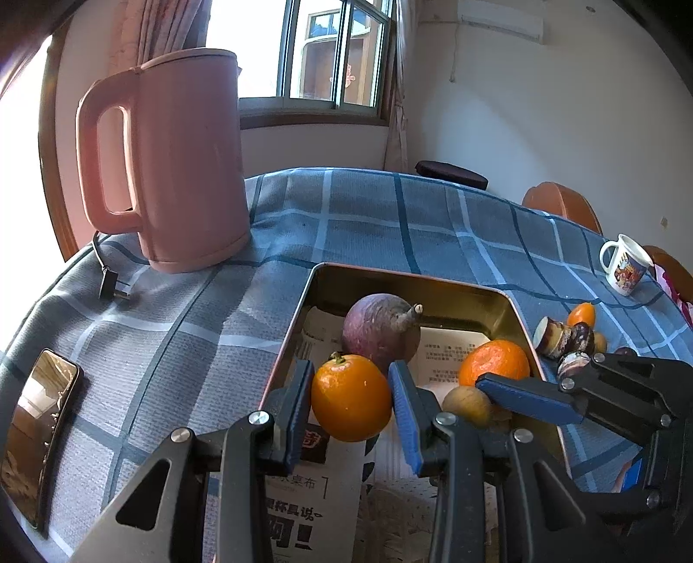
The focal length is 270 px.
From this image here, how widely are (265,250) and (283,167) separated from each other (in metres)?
1.19

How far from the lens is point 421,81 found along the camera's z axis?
5.984 feet

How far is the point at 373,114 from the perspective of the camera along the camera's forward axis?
1.84 meters

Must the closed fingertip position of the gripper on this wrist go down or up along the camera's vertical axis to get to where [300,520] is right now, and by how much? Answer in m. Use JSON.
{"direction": "down", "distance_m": 0.070}

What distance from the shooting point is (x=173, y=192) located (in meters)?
0.20

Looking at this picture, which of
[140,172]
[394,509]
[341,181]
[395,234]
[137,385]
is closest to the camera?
[394,509]

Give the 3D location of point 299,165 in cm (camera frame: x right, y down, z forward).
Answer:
(-27.7, -75.0, 134.7)

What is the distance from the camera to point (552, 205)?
1.12 m

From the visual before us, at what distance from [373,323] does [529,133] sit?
2607 mm

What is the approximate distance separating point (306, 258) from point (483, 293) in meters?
0.17

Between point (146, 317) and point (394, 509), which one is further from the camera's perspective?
point (146, 317)

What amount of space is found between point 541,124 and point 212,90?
260.8 cm

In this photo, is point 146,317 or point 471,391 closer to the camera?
point 471,391

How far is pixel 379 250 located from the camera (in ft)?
0.98

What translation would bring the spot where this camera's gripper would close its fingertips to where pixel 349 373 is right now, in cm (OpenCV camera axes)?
(0.0, -0.6, -3.0)

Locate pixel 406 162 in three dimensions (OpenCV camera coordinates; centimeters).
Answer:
(53.9, -127.2, 222.1)

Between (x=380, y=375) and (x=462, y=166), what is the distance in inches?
103.81

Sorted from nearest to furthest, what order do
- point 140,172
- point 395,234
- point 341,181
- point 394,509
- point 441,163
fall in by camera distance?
point 394,509 < point 140,172 < point 395,234 < point 341,181 < point 441,163

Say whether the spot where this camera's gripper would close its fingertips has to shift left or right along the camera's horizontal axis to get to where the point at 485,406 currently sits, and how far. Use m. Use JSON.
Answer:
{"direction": "right", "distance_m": 0.064}

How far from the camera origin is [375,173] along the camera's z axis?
1.219ft

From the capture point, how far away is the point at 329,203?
335 millimetres

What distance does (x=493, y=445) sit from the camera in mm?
65

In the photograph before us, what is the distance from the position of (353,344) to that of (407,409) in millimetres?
71

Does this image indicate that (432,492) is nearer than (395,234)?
Yes

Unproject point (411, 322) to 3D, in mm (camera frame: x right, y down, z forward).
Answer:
(35, 13, 147)

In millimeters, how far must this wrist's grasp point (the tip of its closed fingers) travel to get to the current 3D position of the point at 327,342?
54

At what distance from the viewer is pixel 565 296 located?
27.4 cm
